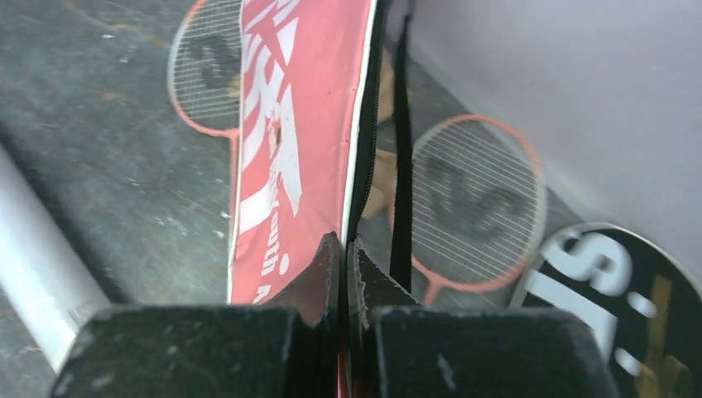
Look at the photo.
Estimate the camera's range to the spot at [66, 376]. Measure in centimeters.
3.1 cm
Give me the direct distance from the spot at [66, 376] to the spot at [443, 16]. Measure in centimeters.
54.7 cm
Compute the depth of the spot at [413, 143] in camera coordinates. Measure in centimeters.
49.0 cm
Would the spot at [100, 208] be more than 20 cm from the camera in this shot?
yes
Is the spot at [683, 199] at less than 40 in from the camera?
yes
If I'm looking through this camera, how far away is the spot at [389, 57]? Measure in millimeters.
528 mm
